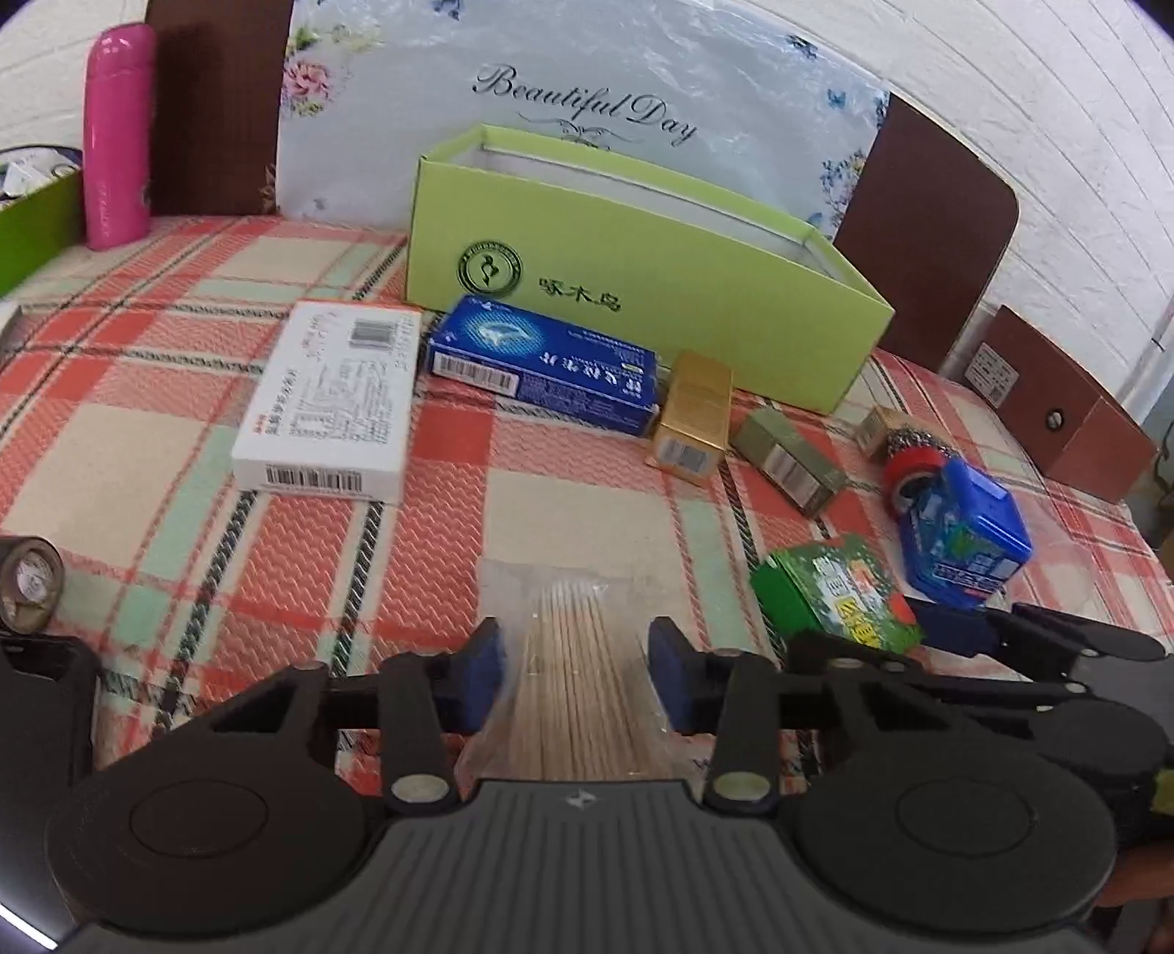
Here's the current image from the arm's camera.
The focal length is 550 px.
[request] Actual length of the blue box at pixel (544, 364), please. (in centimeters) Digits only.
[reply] 11.2
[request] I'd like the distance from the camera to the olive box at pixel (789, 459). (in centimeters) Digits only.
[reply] 25.4
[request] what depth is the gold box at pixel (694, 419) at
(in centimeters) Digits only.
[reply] 24.2
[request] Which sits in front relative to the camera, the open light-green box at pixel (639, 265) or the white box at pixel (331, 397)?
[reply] white box
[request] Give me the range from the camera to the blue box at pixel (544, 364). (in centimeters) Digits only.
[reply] 25.0
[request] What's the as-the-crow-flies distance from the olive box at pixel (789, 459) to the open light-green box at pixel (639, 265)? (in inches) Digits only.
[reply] 5.0
